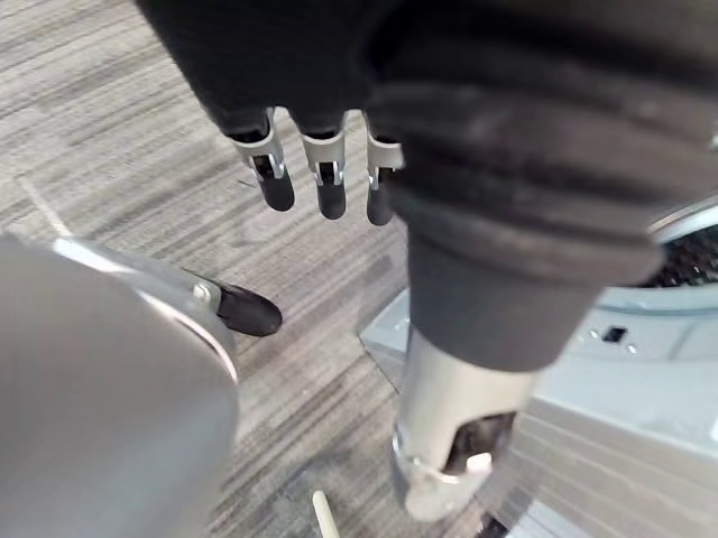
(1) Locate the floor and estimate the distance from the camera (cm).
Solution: (134, 101), 50.9 centimetres
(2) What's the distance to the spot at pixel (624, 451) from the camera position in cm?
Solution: 19.1
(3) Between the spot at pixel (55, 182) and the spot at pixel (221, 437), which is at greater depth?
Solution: spot at pixel (55, 182)
